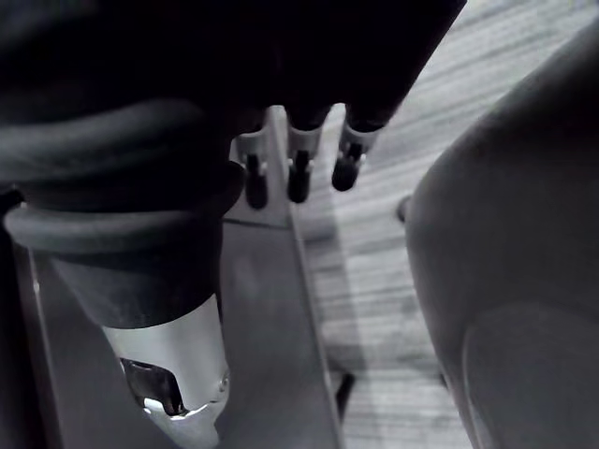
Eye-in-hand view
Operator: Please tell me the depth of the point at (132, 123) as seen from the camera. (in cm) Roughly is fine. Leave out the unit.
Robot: 4
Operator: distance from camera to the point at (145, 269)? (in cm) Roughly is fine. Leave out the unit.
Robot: 6
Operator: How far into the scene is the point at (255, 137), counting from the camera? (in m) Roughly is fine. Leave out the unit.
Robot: 0.13
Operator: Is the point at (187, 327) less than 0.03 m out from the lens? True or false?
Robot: false
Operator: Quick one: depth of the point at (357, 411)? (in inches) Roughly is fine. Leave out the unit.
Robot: 24
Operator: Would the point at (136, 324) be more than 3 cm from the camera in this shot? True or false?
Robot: true
